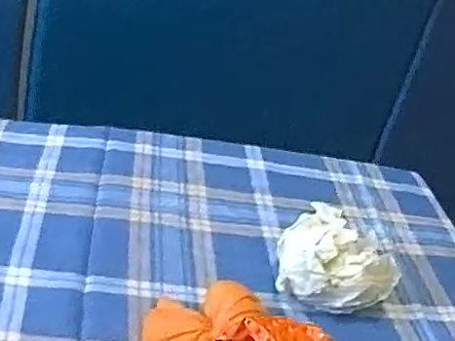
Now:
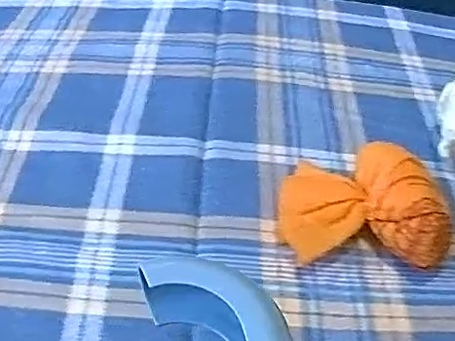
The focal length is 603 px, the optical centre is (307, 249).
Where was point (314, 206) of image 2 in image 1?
[169, 334]
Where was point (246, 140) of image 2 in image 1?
[118, 276]
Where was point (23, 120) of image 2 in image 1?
out of view
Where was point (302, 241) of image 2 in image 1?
out of view
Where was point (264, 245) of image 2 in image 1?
out of view
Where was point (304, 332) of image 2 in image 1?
out of view
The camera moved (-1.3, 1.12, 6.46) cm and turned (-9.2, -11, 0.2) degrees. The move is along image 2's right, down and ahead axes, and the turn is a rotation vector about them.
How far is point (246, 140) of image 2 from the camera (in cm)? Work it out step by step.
Same point in image 1: (118, 276)
Lens distortion: too large to triangulate
Estimated depth ≈ 26.7 cm
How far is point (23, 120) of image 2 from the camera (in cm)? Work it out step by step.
Same point in image 1: out of view, so can't triangulate
Estimated depth ≈ 25.6 cm
